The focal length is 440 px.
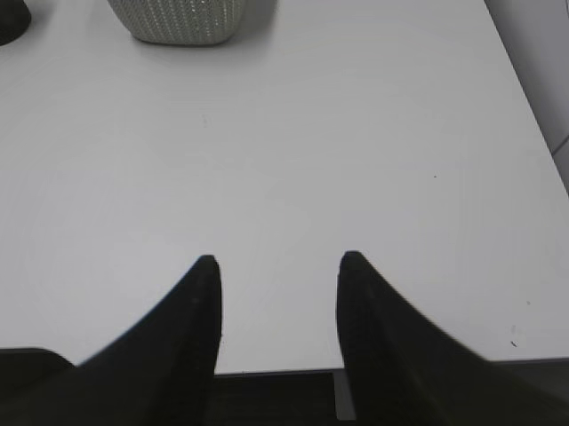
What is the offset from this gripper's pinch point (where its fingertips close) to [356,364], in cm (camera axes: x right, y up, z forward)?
(1.7, -1.3, -2.1)

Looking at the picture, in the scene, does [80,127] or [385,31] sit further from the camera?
[385,31]

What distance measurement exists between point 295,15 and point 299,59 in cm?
7.2

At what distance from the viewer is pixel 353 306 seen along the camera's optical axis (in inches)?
4.01

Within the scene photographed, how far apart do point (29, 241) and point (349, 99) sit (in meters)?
0.315

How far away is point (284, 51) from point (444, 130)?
18.8 centimetres

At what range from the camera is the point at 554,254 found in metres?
0.356

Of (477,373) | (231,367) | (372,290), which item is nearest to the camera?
(477,373)

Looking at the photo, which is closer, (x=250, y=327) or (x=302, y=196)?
(x=250, y=327)

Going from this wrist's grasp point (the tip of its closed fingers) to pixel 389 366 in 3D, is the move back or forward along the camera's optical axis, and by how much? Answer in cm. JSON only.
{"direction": "back", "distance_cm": 4.7}

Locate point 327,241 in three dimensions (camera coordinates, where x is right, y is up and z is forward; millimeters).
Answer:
(34, -37, 360)

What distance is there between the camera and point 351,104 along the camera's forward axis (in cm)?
43.7

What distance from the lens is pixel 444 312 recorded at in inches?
13.02

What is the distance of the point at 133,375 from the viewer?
6.7 centimetres

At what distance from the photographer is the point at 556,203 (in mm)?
380

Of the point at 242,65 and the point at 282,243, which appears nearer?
the point at 282,243

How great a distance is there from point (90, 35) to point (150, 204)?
23.7 cm

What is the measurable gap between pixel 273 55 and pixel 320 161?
0.148m

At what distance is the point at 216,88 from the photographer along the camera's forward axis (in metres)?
0.447

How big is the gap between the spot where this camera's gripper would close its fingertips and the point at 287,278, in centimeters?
22.6

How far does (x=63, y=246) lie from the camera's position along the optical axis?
358mm

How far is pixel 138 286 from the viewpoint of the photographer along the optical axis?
0.340 metres

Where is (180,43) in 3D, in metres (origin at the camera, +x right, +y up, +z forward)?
(-0.114, 0.165, 0.470)

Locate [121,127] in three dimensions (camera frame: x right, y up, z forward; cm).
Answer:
(-15.8, 6.7, 42.1)

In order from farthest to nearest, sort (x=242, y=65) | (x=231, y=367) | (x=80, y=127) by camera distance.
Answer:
1. (x=242, y=65)
2. (x=80, y=127)
3. (x=231, y=367)

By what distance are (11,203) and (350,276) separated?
373 millimetres

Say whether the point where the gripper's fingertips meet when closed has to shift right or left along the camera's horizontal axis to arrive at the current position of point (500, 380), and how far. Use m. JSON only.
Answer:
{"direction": "right", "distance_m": 0.033}
